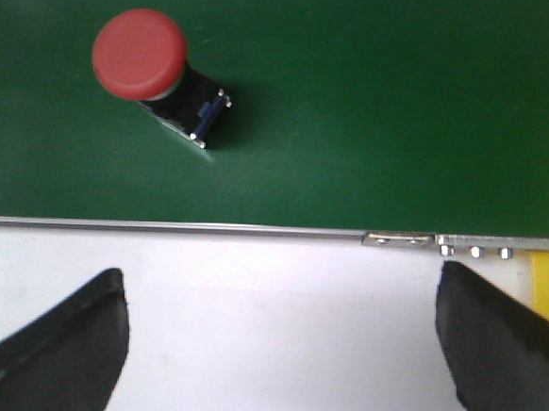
Q: how far is the red button @ (139, 52) in front of gripper along the direction its pointing
Roughly is fine.
A: 8 centimetres.
Q: From the wrist cam's point of view, where is the red button @ (139, 52) relative to the gripper's aim, horizontally and vertically? Roughly is fine.
A: 6 centimetres to the left, then 5 centimetres up.
